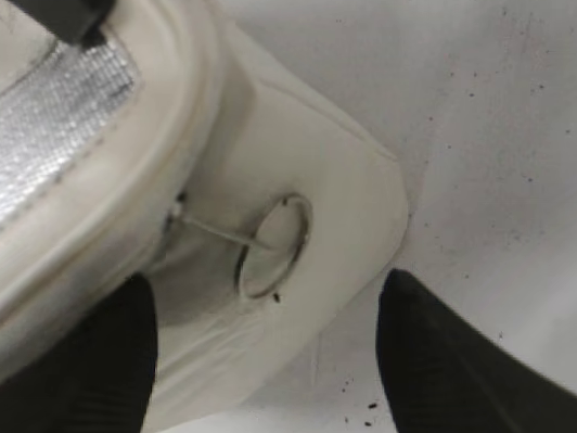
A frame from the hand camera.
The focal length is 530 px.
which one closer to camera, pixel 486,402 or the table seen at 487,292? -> Pixel 486,402 is closest.
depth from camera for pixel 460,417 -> Depth: 78 mm.
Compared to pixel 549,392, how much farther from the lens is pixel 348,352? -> Around 97 mm, I think.
